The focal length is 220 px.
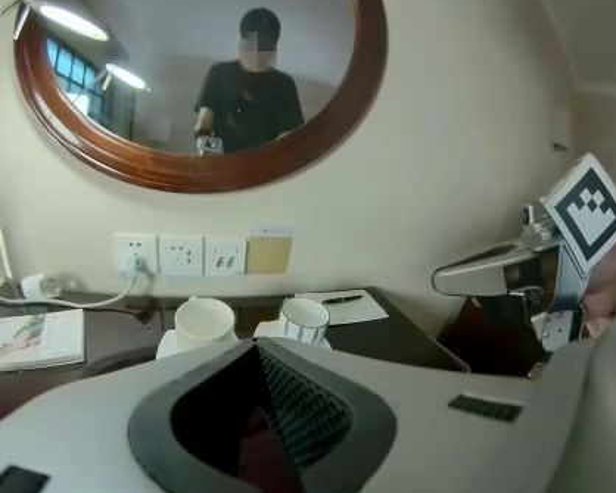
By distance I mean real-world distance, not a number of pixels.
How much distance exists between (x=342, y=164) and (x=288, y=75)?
22.4 centimetres

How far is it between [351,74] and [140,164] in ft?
1.534

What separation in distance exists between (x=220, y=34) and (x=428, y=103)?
0.558 metres

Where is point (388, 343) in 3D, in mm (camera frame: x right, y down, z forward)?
(175, 206, 463)

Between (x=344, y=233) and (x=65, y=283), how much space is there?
686mm

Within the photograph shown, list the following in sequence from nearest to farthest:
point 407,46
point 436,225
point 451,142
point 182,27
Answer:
point 182,27 → point 407,46 → point 451,142 → point 436,225

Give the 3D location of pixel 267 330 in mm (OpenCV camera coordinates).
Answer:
(-72, 160, 405)

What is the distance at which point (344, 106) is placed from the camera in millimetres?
424

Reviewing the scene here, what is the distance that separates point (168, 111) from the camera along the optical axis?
0.292 metres

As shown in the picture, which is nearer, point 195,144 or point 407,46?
point 195,144

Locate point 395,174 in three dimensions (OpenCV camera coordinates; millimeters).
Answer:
(237, -186, 572)

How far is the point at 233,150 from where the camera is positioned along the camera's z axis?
1.202ft

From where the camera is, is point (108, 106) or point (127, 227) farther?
point (127, 227)

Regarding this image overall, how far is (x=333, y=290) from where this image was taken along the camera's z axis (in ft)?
2.078

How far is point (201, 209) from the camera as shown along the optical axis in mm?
398

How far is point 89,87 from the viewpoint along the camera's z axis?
0.678 feet

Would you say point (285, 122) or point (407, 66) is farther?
point (407, 66)

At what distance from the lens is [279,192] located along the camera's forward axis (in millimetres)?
456

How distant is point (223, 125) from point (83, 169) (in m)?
0.288

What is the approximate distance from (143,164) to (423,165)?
697 mm

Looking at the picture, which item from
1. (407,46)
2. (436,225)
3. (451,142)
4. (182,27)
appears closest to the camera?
(182,27)

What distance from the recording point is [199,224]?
0.407 metres

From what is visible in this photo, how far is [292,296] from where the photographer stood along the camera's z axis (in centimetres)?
55.2
